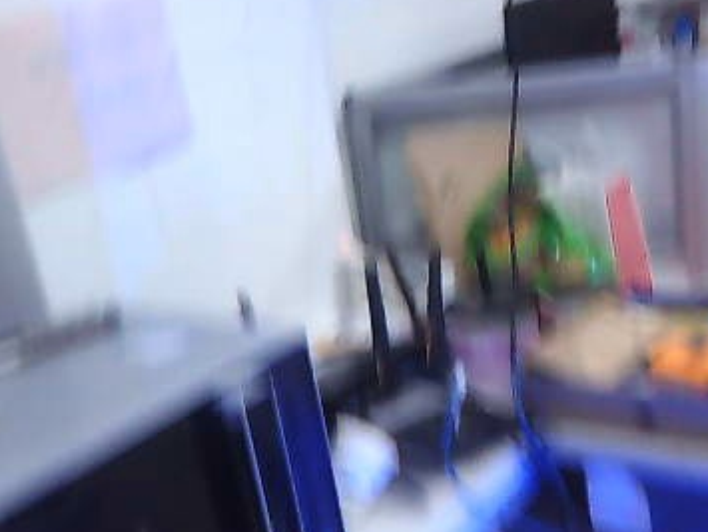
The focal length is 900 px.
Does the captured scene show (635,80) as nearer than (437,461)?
No

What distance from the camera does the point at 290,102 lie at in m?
1.39

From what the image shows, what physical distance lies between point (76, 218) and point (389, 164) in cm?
71.8

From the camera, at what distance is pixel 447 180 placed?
57.01 inches

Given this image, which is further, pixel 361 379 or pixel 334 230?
pixel 334 230

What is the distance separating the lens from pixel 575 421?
108.7 cm

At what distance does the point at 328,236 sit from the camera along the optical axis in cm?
148.4

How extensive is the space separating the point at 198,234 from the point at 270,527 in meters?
0.60

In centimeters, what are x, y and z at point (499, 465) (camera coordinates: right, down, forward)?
(16.6, 22.9, 105.6)

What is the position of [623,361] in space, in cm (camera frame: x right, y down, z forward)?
(30.9, 11.1, 108.1)

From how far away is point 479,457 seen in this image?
1065mm

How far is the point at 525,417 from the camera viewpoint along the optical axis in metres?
1.09

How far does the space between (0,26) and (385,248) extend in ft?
2.92

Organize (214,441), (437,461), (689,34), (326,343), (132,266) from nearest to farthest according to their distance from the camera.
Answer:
1. (214,441)
2. (437,461)
3. (132,266)
4. (326,343)
5. (689,34)

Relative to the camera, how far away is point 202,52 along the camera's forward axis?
1.24 meters

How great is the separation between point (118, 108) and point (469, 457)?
60.7cm

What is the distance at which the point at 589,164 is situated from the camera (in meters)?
1.36

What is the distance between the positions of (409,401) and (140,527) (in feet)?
1.69

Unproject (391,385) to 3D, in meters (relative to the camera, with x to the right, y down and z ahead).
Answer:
(0.047, 0.149, 1.135)

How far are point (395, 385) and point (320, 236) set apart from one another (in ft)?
1.30

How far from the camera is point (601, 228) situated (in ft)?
4.32

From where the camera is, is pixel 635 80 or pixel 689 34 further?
pixel 689 34

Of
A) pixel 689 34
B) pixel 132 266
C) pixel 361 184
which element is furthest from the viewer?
pixel 689 34
